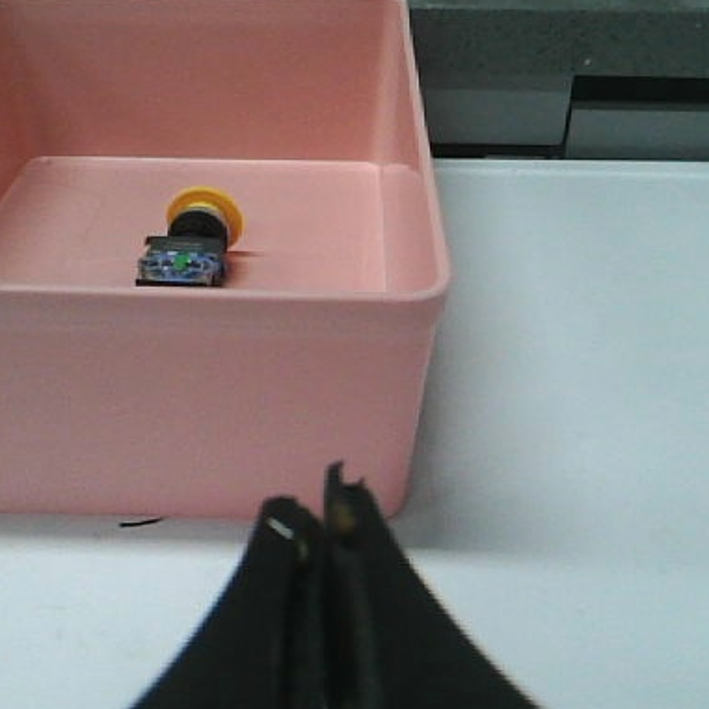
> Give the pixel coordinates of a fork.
This photo doesn't show any fork.
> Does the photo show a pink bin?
yes
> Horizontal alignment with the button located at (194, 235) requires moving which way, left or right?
left
